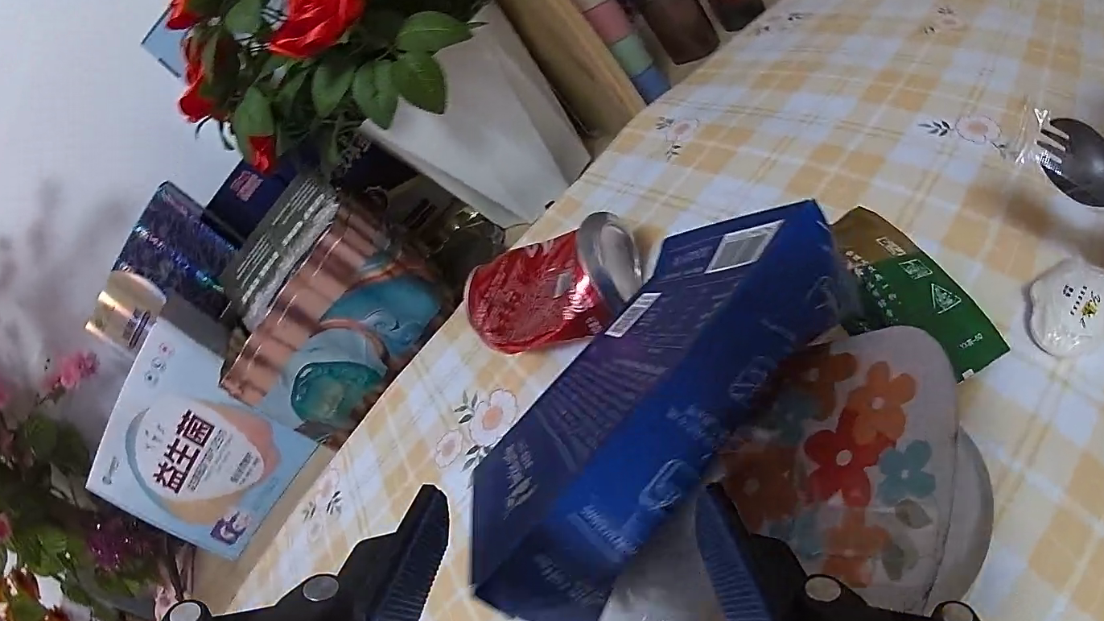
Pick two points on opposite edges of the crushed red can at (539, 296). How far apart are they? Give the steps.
Actual size ≈ 10.6 cm
Endpoints: (472, 326), (639, 254)
Apparent size = √((639 − 472)² + (326 − 254)²) = 182 px
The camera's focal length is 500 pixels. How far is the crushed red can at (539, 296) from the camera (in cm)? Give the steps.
Distance from the camera = focal length × actual size ÷ apparent size = 500 × 10.6 ÷ 182 = 29.1 cm
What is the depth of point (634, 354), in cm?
15.8
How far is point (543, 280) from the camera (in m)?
0.278
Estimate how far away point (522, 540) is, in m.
0.124
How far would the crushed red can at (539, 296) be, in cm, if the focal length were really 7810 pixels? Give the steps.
Distance from the camera = focal length × actual size ÷ apparent size = 7810 × 10.6 ÷ 182 = 454.9 cm
